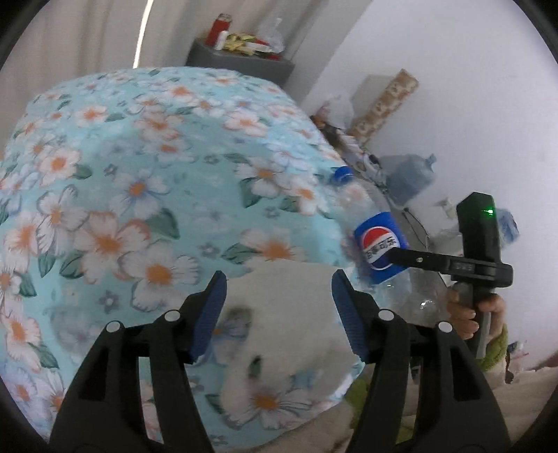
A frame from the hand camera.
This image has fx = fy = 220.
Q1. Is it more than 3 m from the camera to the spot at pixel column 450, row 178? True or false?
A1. false

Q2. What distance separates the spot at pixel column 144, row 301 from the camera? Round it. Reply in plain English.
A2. The camera is 0.13 m from the spot at pixel column 144, row 301.

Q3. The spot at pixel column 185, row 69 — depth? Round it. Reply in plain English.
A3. The camera is 0.34 m from the spot at pixel column 185, row 69.

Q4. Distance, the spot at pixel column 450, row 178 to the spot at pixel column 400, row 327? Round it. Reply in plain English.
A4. That's roughly 1.72 m.

